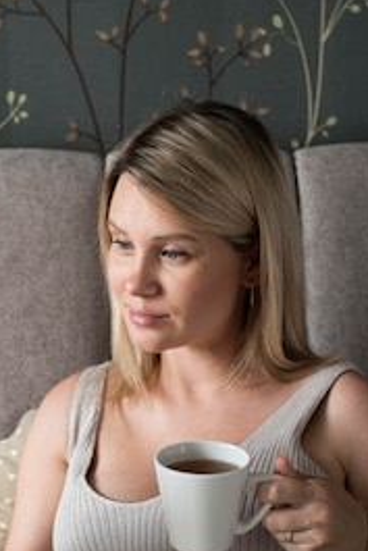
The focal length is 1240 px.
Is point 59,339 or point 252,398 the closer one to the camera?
point 252,398

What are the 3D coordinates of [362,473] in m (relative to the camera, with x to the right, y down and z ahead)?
(0.21, 0.23, 1.43)

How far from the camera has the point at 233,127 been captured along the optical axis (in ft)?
4.96

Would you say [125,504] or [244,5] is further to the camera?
[244,5]

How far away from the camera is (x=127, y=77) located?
2162 mm

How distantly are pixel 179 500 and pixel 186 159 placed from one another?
0.47m

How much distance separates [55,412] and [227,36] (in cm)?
85

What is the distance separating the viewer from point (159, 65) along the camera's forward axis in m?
2.16

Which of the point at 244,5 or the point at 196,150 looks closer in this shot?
the point at 196,150

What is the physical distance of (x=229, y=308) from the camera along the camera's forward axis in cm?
152

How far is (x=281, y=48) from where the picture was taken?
2161 mm

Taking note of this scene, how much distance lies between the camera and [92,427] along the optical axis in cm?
154

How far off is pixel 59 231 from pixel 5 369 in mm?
228

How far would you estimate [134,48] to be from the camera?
2.16 m

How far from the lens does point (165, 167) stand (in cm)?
147

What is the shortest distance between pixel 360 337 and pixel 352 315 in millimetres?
38

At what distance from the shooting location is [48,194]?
1926mm

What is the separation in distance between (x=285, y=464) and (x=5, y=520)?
2.04 ft

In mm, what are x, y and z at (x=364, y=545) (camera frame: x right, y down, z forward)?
(191, 285, 1301)

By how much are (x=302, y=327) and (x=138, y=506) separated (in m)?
0.31

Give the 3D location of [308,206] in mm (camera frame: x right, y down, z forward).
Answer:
(192, -105, 1926)
